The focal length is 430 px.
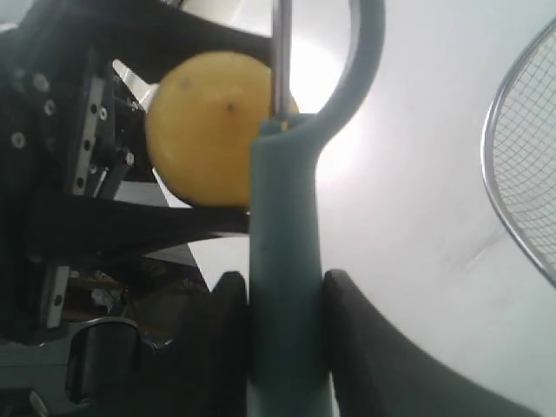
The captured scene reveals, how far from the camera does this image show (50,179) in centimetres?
16.0

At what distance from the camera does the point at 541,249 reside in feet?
0.948

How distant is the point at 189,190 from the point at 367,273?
288 millimetres

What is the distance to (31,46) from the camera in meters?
0.153

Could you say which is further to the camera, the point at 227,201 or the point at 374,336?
the point at 227,201

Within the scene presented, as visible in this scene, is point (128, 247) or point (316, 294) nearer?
point (316, 294)

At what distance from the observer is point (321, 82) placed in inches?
22.61

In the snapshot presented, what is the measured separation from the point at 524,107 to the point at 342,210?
0.625 ft

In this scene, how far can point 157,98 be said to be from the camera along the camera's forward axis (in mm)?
137

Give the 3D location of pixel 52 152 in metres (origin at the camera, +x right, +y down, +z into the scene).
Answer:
(-0.084, -0.014, 0.161)

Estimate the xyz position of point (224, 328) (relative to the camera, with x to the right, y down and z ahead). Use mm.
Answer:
(-11, 29, 89)

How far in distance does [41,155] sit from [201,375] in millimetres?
122

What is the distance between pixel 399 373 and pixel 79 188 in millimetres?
141

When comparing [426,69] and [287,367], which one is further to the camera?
[426,69]

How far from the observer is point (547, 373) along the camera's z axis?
0.259 meters

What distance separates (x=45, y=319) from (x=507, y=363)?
27.0cm

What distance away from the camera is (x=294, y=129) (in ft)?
0.360

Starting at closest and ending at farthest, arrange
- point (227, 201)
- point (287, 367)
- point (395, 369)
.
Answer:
point (395, 369) → point (287, 367) → point (227, 201)

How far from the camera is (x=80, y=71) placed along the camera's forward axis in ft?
0.544

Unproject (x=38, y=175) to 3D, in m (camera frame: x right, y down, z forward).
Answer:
(-0.086, -0.005, 0.156)

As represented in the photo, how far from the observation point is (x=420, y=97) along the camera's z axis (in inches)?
16.78

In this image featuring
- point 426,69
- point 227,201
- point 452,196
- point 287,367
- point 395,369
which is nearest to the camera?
point 395,369

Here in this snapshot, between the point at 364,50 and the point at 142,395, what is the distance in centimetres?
9.4
